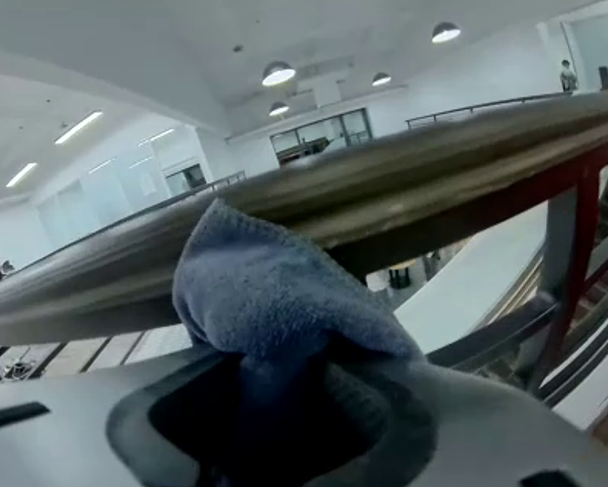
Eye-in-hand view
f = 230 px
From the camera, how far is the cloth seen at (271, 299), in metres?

Somewhere near 0.093 m.

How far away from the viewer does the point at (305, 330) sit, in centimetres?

About 9.5 cm.

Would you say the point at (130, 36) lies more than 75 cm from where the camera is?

Yes.

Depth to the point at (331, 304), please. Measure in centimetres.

Around 9.8 cm.

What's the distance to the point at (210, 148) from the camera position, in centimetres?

It's 489.7 cm away.

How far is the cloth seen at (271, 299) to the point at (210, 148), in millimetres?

They're about 5732 mm apart.

